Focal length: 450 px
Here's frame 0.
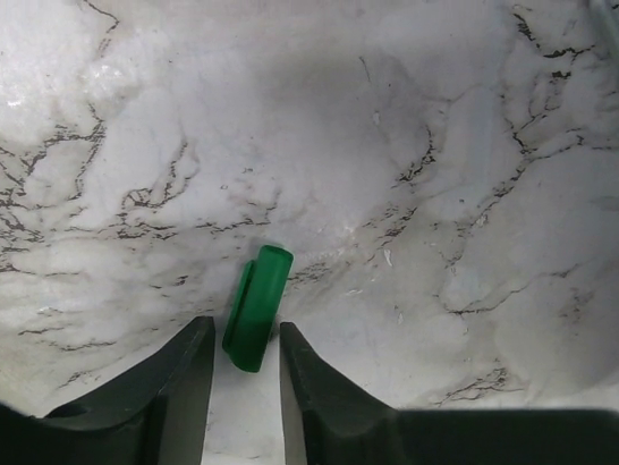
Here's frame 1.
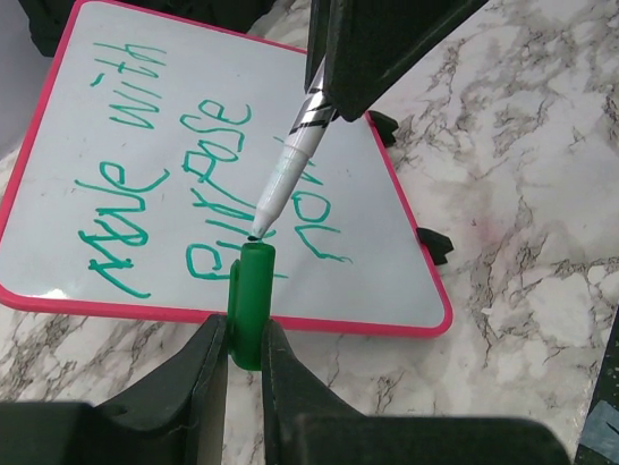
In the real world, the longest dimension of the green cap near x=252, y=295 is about 0.042 m.
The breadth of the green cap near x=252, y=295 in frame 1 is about 0.014 m.
